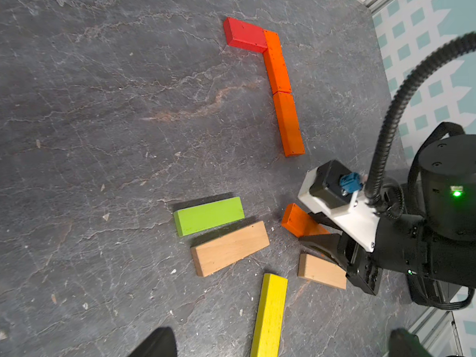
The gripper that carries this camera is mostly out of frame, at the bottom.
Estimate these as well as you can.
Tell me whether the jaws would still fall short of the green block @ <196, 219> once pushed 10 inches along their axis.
no

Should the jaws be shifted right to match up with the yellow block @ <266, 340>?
no

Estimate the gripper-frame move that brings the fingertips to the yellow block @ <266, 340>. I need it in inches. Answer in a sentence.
The hand-frame displacement from the fingertips to the yellow block @ <266, 340> is 0.5 inches to the left, 7.2 inches down and 5.3 inches forward.

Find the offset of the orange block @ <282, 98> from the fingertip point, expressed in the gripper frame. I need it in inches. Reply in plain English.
0.2 inches to the right, 0.9 inches up and 13.7 inches forward in the gripper frame.

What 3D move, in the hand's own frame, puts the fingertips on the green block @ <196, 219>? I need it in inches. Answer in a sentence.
Measured from the fingertips in gripper coordinates, the green block @ <196, 219> lies 3.3 inches to the left, 2.4 inches down and 6.7 inches forward.

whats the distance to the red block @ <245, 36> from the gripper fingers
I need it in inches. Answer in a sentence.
It's 14.6 inches.

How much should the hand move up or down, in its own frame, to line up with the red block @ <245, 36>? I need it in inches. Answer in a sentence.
In the gripper frame, the vertical correction needed to align with the red block @ <245, 36> is 3.9 inches up.

